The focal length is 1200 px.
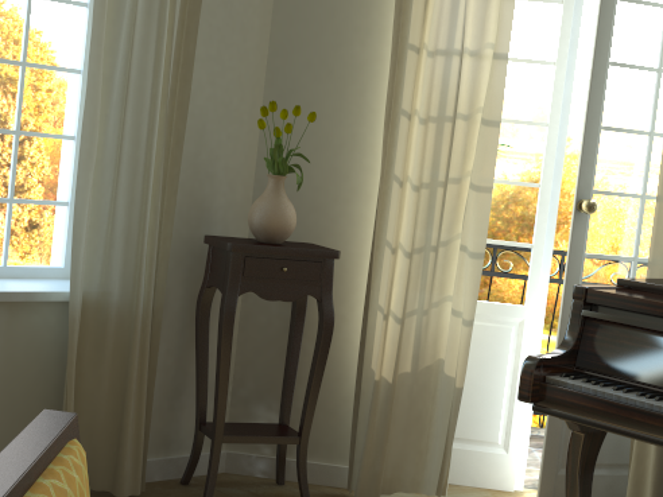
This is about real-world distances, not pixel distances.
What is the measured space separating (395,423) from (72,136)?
193cm

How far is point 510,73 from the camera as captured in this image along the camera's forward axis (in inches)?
228

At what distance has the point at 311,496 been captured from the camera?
539cm

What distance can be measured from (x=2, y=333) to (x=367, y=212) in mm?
1776

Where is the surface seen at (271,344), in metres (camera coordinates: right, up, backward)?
(-0.28, -0.44, -5.55)

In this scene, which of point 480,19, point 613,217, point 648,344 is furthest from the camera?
point 613,217

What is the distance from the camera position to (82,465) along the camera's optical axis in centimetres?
171

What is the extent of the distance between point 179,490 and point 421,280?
141 centimetres

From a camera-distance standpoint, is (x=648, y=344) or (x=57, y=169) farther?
(x=57, y=169)

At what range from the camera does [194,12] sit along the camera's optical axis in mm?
4888

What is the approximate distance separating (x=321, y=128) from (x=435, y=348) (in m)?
1.12

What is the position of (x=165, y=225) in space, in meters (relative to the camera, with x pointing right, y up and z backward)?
(-0.70, 0.10, -4.96)

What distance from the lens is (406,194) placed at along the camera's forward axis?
535 centimetres

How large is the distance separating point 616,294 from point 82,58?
243cm

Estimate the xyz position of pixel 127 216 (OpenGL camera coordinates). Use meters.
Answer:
(-0.83, 0.13, -4.79)

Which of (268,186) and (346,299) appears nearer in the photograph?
(268,186)

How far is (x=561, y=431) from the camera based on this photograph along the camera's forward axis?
5630 millimetres

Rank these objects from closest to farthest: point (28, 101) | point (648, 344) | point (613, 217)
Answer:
point (648, 344)
point (28, 101)
point (613, 217)

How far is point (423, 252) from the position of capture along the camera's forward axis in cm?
536

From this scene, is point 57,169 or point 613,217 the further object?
point 613,217

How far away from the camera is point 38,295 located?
4.68 metres

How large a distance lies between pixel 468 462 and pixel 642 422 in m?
2.06

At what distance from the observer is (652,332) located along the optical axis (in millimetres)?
4162
